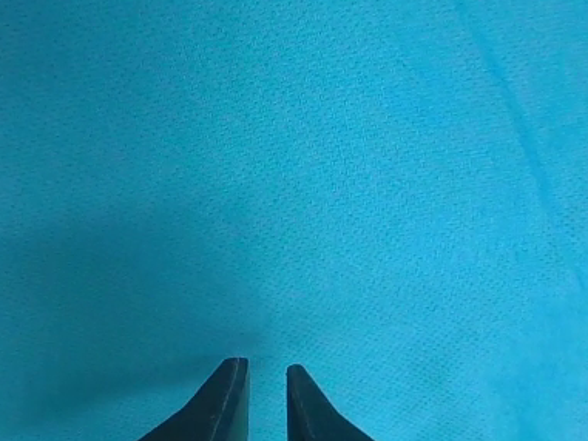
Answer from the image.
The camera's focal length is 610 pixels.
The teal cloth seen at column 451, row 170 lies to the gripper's right.
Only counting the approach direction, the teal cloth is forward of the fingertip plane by 4 cm.
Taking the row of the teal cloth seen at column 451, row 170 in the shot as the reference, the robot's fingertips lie below it.
